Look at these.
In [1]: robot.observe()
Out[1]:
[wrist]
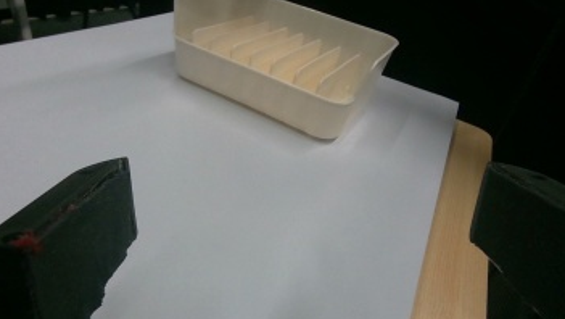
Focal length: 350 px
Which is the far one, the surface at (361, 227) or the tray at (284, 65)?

The tray at (284, 65).

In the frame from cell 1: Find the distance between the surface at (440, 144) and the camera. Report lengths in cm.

42cm.

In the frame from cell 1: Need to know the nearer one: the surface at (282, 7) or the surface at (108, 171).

The surface at (108, 171).

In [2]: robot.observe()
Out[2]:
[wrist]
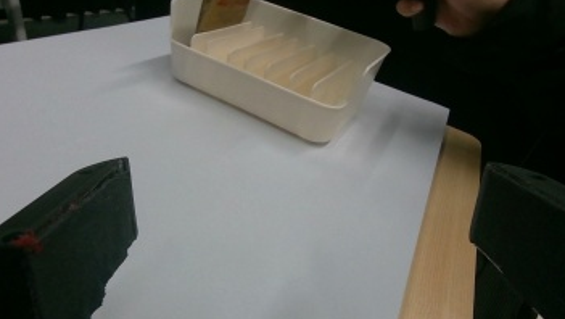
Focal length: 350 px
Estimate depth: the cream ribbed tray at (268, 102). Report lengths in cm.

36cm.

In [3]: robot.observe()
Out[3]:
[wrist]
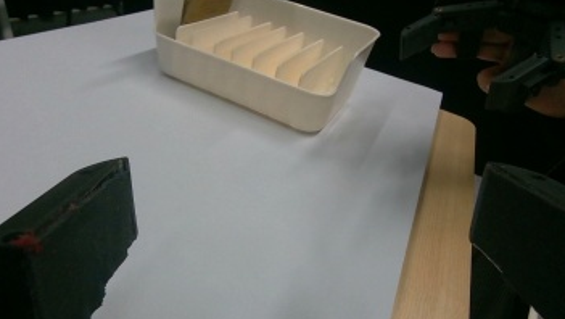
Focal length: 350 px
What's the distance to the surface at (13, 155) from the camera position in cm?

25cm.

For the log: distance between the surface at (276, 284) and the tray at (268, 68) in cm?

22cm.

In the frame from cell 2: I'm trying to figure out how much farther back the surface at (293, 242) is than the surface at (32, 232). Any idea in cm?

20cm.

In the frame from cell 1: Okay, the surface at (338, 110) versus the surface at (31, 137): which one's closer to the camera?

The surface at (31, 137).

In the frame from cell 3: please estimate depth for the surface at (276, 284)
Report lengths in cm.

21cm.

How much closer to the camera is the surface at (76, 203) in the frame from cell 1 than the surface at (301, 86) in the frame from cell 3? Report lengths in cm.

27cm.

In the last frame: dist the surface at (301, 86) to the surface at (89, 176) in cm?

28cm.

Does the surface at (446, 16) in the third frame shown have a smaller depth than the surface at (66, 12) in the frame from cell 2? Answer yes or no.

Yes.

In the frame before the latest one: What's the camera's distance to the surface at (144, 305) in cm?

19cm.

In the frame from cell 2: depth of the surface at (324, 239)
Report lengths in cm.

26cm.

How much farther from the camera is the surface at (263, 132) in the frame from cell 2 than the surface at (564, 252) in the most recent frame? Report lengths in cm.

30cm.

